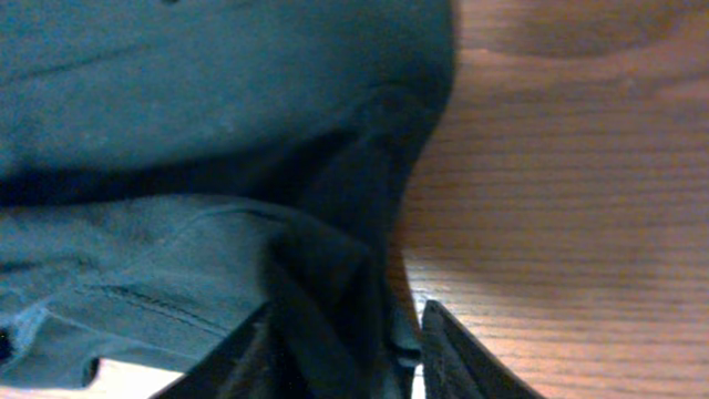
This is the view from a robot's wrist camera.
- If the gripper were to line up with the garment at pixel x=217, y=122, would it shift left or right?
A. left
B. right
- A.
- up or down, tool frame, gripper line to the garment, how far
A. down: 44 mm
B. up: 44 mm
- B.
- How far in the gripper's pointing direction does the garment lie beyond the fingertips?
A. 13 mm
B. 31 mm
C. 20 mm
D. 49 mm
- D.
